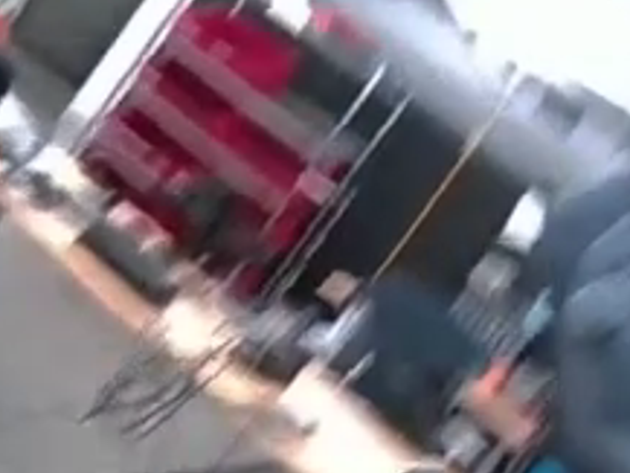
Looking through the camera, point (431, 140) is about 5.29 meters away.
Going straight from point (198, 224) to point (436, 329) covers 0.97 meters.
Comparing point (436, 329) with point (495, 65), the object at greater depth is point (495, 65).
